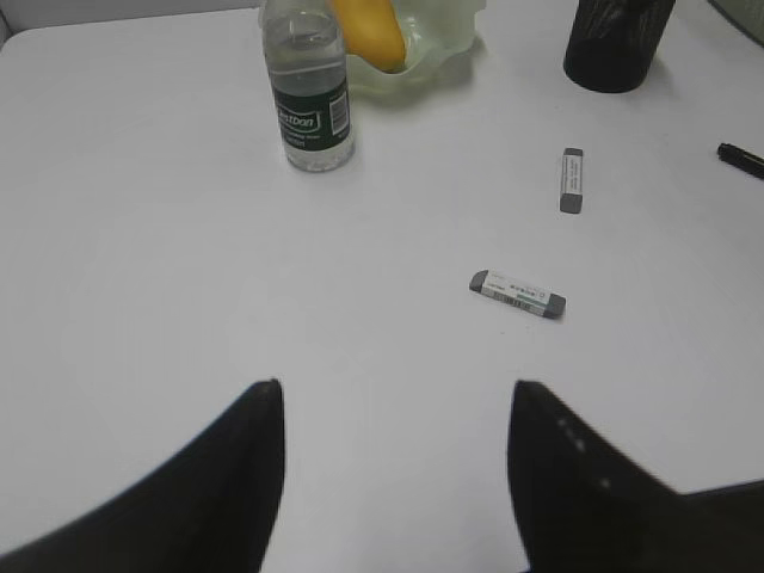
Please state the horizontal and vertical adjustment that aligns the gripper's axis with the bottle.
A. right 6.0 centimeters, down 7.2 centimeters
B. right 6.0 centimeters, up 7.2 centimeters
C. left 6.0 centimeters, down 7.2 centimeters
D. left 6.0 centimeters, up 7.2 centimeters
D.
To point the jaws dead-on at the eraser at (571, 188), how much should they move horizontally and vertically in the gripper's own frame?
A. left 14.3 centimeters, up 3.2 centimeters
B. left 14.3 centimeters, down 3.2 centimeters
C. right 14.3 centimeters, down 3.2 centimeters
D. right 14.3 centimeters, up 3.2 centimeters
C.
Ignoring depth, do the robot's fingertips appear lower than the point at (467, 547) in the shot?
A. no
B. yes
A.
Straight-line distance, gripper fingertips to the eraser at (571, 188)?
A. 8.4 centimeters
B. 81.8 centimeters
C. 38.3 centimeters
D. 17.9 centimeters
C.
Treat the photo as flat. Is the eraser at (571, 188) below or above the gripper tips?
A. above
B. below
A.
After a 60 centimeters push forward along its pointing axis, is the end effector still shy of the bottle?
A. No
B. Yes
A.
